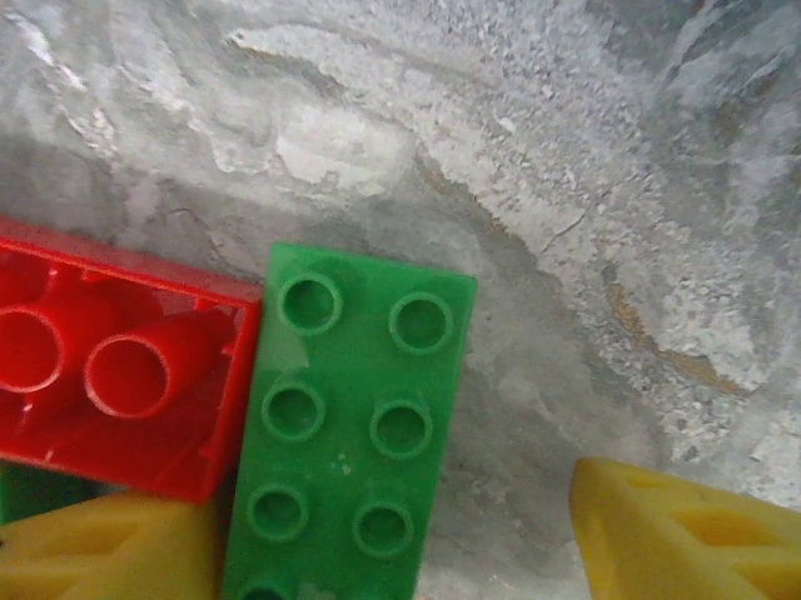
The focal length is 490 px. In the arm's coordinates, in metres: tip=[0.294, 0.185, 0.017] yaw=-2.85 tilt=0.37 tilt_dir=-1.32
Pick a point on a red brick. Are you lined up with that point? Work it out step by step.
Red brick: pixel (113, 375)
Going straight down, the gripper lands at: (407, 485)
Gap right in the image ≈ -0.045 m
Gap up in the image ≈ 0.026 m
Image right, in the arm's axes = (cos(yaw), sin(yaw)) = (cos(-2.85), sin(-2.85)) = (-0.958, -0.287)
Image up, in the arm's axes = (-sin(yaw), cos(yaw)) = (0.287, -0.958)
Move = gap right × image right + gap up × image up = -0.045 × (-0.958, -0.287) + 0.026 × (0.287, -0.958) = (0.051, -0.012) m
Target = tip + move = (0.294, 0.185) + (0.051, -0.012) = (0.345, 0.173) m
Length of the move = √(0.051² + (-0.012)²) = 0.052 m
Lined up (within 0.02 m)? 0.052 ≥ 0.02, so no
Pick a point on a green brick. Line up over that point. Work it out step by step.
Green brick: pixel (351, 425)
Going straight down, the gripper lands at: (407, 485)
Gap right in the image ≈ -0.009 m
Gap up in the image ≈ 0.018 m
Image right, in the arm's axes = (cos(yaw), sin(yaw)) = (cos(-2.85), sin(-2.85)) = (-0.958, -0.287)
Image up, in the arm's axes = (-sin(yaw), cos(yaw)) = (0.287, -0.958)
Move = gap right × image right + gap up × image up = -0.009 × (-0.958, -0.287) + 0.018 × (0.287, -0.958) = (0.014, -0.015) m
Target = tip + move = (0.294, 0.185) + (0.014, -0.015) = (0.308, 0.170) m
Length of the move = √(0.014² + (-0.015)²) = 0.021 m
Lined up already (within 0.02 m)? 0.021 ≥ 0.02, so no
